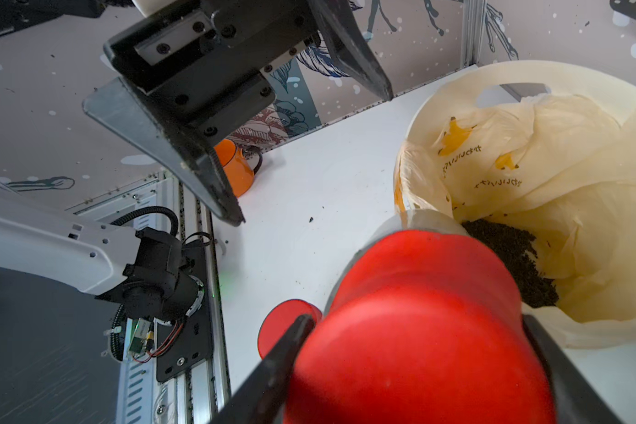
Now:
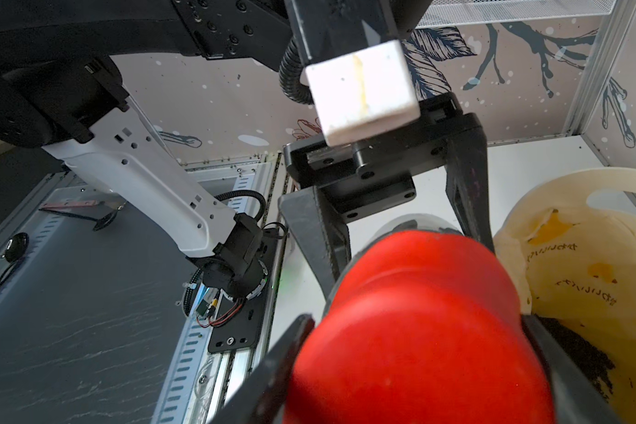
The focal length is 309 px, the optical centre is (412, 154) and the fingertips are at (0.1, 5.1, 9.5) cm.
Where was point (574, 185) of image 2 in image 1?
[461, 91]
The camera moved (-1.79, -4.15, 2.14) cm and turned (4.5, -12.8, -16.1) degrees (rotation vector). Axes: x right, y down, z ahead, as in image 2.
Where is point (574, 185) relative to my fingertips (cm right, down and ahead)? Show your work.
In image 1: (461, 91)
Lens distortion: small, but non-square pixels can throw off triangulation
Estimated depth ≈ 30.6 cm
Right of the camera ≈ 16.0 cm
Down from the camera ≈ 2.9 cm
From the fingertips = (right, down, depth) - fingertips = (16.0, 2.9, 30.6) - (0.1, 5.1, 9.5) = (15.9, -2.2, 21.1) cm
Between the fingers? no
